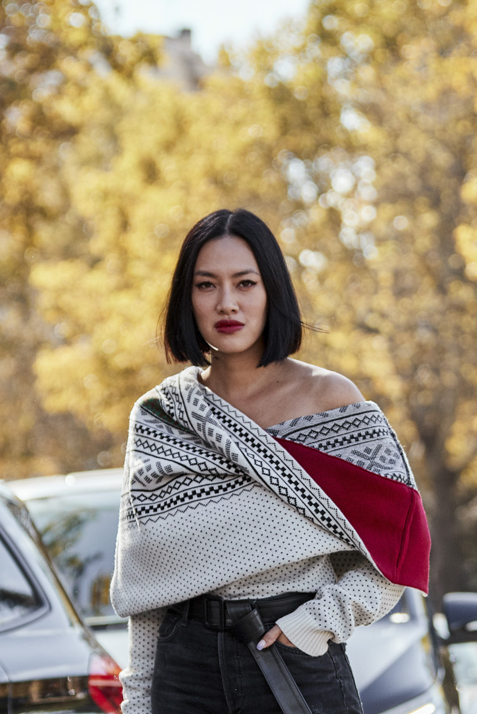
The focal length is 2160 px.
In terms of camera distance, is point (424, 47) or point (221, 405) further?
point (424, 47)

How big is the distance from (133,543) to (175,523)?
4.6 inches

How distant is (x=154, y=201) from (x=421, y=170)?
6261 millimetres

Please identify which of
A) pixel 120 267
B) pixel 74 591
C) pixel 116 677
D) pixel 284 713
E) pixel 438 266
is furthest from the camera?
pixel 120 267

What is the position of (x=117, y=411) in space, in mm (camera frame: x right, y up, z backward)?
(-2115, -964, -37889)

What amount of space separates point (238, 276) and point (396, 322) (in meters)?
31.3

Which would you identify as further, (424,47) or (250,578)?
(424,47)

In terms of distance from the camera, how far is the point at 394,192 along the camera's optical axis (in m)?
35.7

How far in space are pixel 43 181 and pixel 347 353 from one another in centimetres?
1201

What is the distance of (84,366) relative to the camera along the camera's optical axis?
39122mm

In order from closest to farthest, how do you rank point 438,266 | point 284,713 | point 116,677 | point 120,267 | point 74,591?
point 284,713 → point 116,677 → point 74,591 → point 438,266 → point 120,267

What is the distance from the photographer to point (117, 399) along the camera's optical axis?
38.2 meters

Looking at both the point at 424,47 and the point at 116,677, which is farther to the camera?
the point at 424,47

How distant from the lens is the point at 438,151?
1389 inches

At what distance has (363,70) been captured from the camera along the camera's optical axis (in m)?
36.7

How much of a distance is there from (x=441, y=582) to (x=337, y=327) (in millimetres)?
5815

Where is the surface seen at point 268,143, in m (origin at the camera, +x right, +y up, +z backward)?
(0.51, 3.64, -37.47)

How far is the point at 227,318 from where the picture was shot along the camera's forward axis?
4174 mm

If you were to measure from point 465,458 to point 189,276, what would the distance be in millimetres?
34951

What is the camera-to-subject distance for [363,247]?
3655 cm

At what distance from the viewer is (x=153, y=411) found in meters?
4.20

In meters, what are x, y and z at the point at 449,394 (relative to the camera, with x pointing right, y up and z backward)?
(3.46, -0.62, -35.48)

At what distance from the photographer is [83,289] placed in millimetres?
42199
